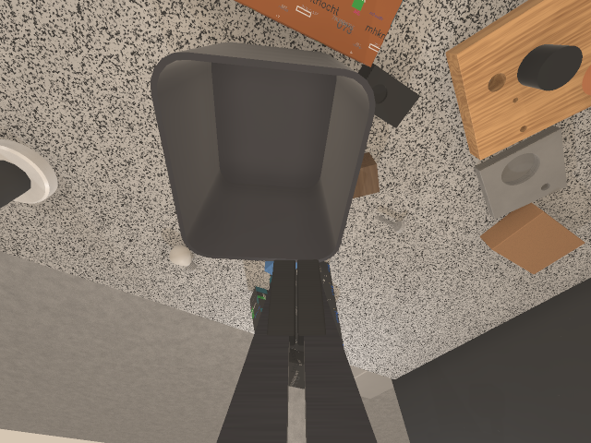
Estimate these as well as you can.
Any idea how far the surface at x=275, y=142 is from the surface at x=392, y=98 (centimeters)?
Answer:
15 cm
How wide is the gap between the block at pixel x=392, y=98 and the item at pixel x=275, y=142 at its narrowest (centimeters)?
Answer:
1 cm
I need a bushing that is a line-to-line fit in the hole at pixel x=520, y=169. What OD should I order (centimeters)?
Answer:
5 cm
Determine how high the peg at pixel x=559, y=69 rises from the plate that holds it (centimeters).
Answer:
3 cm
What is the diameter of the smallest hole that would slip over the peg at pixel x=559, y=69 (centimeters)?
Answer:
4 cm
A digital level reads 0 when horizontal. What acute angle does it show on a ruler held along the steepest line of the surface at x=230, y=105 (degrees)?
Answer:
0°
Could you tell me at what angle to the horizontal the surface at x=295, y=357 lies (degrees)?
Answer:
62°
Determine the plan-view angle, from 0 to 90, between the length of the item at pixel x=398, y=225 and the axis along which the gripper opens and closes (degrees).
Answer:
27°
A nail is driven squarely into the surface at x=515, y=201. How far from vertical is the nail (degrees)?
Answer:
0°
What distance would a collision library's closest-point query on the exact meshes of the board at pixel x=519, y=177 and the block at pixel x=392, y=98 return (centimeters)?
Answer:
16 cm
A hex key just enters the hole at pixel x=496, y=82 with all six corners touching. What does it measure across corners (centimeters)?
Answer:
2 cm
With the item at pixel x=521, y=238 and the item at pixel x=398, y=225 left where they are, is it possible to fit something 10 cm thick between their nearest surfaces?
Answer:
Yes
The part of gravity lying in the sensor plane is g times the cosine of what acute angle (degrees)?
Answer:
54°
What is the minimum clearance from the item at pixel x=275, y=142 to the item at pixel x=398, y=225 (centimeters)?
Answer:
11 cm
